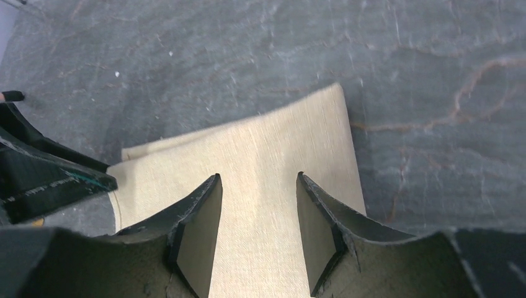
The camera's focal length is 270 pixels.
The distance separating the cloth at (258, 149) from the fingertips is 5.6 cm.
